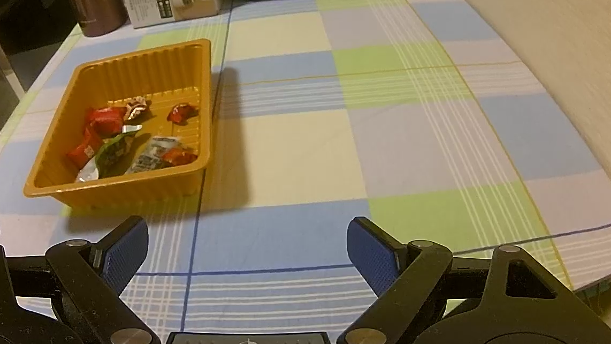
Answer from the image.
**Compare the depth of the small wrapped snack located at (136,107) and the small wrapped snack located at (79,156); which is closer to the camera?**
When the small wrapped snack located at (136,107) and the small wrapped snack located at (79,156) are compared by distance to the camera, the closer is the small wrapped snack located at (79,156).

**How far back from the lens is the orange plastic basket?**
The orange plastic basket lies at roughly 588 millimetres from the camera.

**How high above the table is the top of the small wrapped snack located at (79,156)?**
Measured up from the table, the highest point of the small wrapped snack located at (79,156) is at 38 millimetres.

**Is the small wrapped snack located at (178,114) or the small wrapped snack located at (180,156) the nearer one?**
Of the small wrapped snack located at (178,114) and the small wrapped snack located at (180,156), the camera is closer to the small wrapped snack located at (180,156).

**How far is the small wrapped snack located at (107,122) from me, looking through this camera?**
The image puts the small wrapped snack located at (107,122) at a depth of 519 millimetres.

